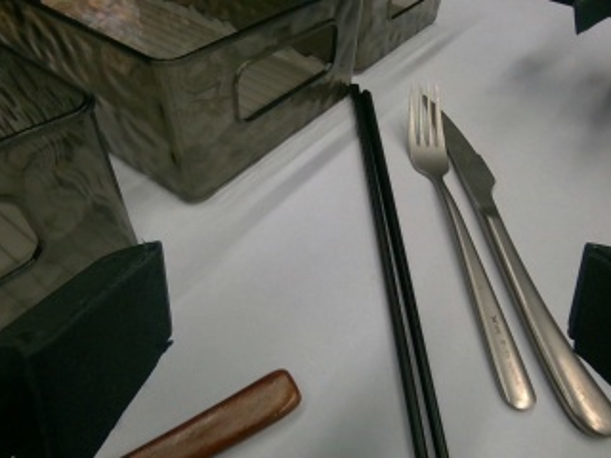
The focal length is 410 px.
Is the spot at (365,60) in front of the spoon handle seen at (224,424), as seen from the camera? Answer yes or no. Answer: No.
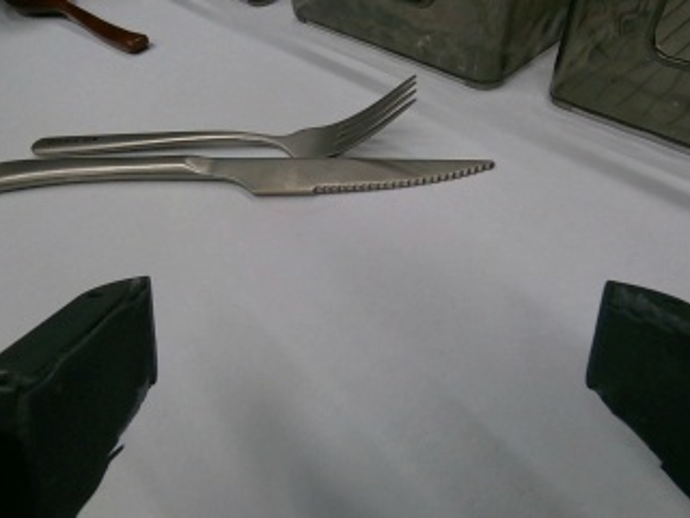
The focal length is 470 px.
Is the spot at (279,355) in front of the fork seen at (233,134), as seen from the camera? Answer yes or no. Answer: Yes.
